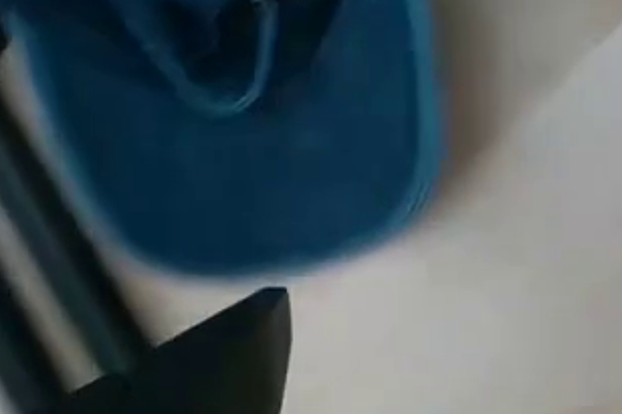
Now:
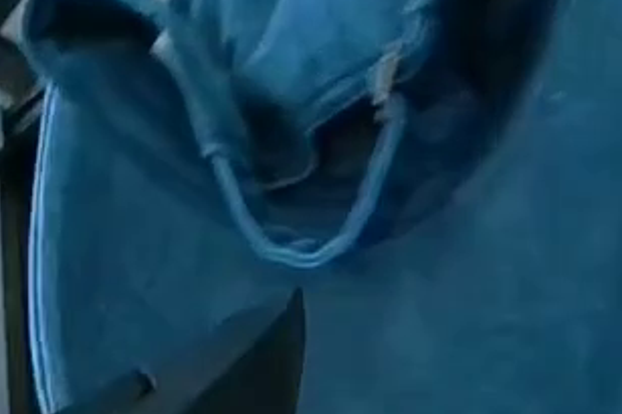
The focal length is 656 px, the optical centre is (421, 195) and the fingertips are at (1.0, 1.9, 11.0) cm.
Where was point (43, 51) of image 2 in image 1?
out of view
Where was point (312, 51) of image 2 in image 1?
out of view
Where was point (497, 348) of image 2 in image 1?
[354, 139]
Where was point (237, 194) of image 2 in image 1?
[179, 78]
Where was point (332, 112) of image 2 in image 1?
[223, 2]
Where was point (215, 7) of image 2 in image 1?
out of view
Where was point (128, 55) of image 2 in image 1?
out of view
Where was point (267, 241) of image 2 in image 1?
[206, 101]
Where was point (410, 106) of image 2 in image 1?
out of view
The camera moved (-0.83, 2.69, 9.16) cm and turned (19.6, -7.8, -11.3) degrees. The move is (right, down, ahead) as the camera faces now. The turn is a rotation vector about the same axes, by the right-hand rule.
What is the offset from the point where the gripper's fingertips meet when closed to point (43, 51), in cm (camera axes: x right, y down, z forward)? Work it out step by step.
Same point in image 1: out of view, so can't triangulate
Depth ~ 18.7 cm
Right of the camera = (x - centre x) * depth / focal length = (43 - 421) * 18.7 / 656 = -10.8 cm
Down from the camera = (y - centre y) * depth / focal length = (51 - 195) * 18.7 / 656 = -4.1 cm
From the fingertips = (right, down, depth) - fingertips = (-10.8, -4.1, 18.7) - (1.0, 1.9, 11.0) = (-11.8, -6.0, 7.7) cm
If I closed now, would that point be between the fingertips? no
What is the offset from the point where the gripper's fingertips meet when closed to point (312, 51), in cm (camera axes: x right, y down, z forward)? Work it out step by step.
Same point in image 1: out of view, so can't triangulate
Depth ~ 17.3 cm
Right of the camera = (x - centre x) * depth / focal length = (312 - 421) * 17.3 / 656 = -2.9 cm
Down from the camera = (y - centre y) * depth / focal length = (51 - 195) * 17.3 / 656 = -3.8 cm
From the fingertips = (right, down, depth) - fingertips = (-2.9, -3.8, 17.3) - (1.0, 1.9, 11.0) = (-3.9, -5.7, 6.3) cm
If I closed now, would that point be between the fingertips? no
